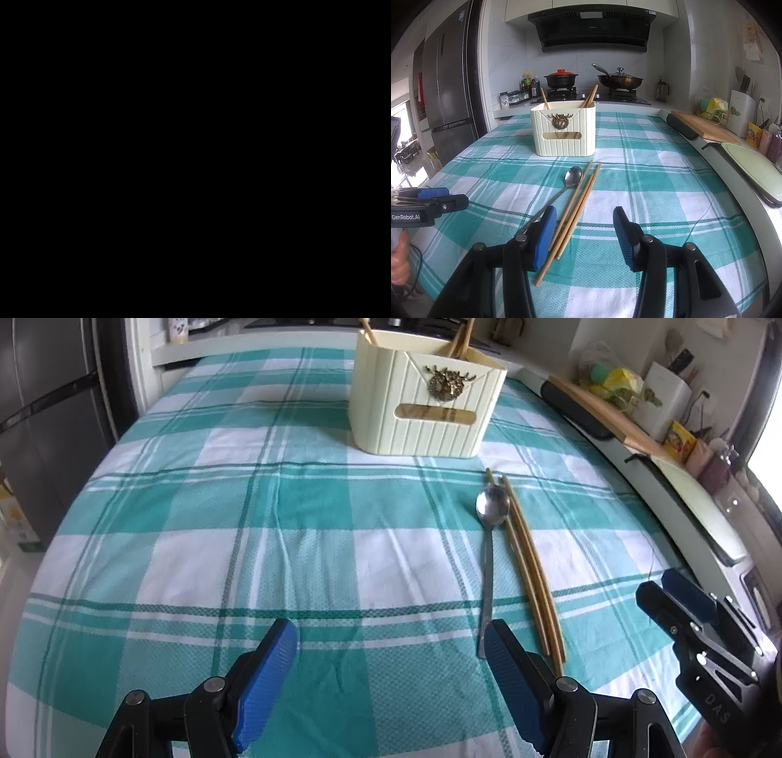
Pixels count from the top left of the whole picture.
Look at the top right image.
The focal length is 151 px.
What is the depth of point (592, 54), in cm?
102.1
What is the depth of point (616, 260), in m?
0.16
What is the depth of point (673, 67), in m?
0.80
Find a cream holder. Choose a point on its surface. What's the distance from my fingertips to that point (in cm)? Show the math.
Where the fingertips would meet: pixel (585, 210), depth ~ 12.9 cm
Cream holder: pixel (563, 132), depth ~ 35.2 cm
Forward = object depth - fingertip depth = 35.2 - 12.9 = 22.3 cm
Right of the fingertips ~ -5.0 cm
Down from the fingertips ~ -12.5 cm
Distance = sqrt(forward**2 + right**2 + down**2) = sqrt(22.3**2 + (-5.0)**2 + (-12.5)**2) = 26.0 cm
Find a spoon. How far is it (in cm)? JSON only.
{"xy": [573, 176], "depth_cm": 29.0}
